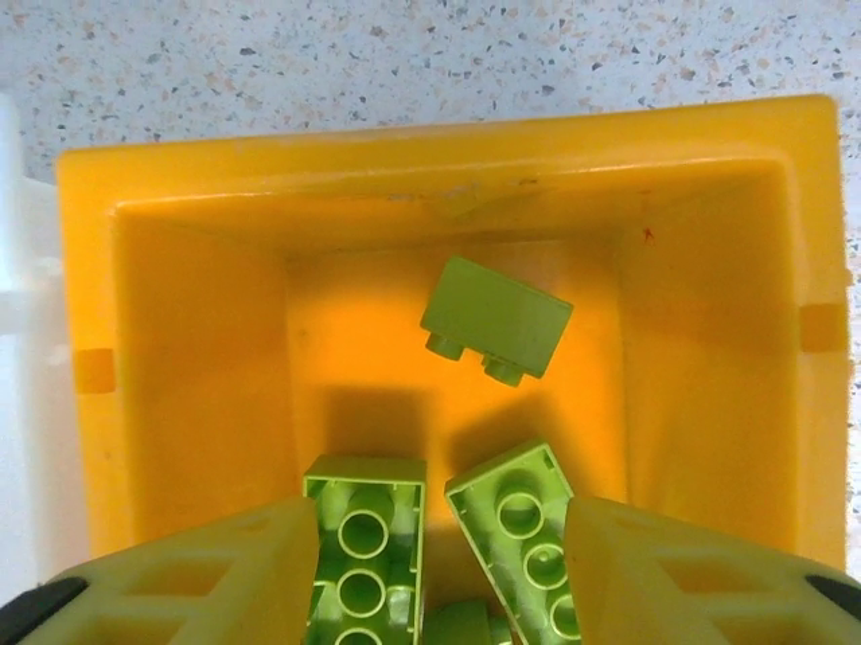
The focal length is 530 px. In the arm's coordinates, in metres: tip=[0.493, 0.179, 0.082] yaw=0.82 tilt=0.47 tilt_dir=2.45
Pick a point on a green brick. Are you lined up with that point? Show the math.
Green brick: pixel (509, 503)
Going straight down, the gripper lands at: (445, 446)
Offset right in the picture: about 0.018 m
Offset up in the picture: about -0.013 m
Picture right, in the arm's axes = (cos(yaw), sin(yaw)) = (cos(0.82), sin(0.82)) = (0.682, 0.731)
Picture up, in the arm's axes = (-sin(yaw), cos(yaw)) = (-0.731, 0.682)
Move = offset right * picture right + offset up * picture up = 0.018 * (0.682, 0.731) + (-0.013) * (-0.731, 0.682) = (0.022, 0.004) m
Target = tip + move = (0.493, 0.179) + (0.022, 0.004) = (0.515, 0.183) m
Length of the move = sqrt(0.022^2 + 0.004^2) = 0.022 m
Lined up (within 0.02 m)? 0.022 >= 0.02, so no
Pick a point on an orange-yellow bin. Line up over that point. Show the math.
Orange-yellow bin: pixel (252, 276)
Going straight down, the gripper lands at: (445, 446)
Offset right in the picture: about -0.046 m
Offset up in the picture: about 0.048 m
Picture right, in the arm's axes = (cos(yaw), sin(yaw)) = (cos(0.82), sin(0.82)) = (0.682, 0.731)
Picture up, in the arm's axes = (-sin(yaw), cos(yaw)) = (-0.731, 0.682)
Move = offset right * picture right + offset up * picture up = -0.046 * (0.682, 0.731) + 0.048 * (-0.731, 0.682) = (-0.066, -0.001) m
Target = tip + move = (0.493, 0.179) + (-0.066, -0.001) = (0.427, 0.178) m
Length of the move = sqrt((-0.066)^2 + (-0.001)^2) = 0.066 m
Lined up before moving (within 0.02 m)? 0.066 >= 0.02, so no
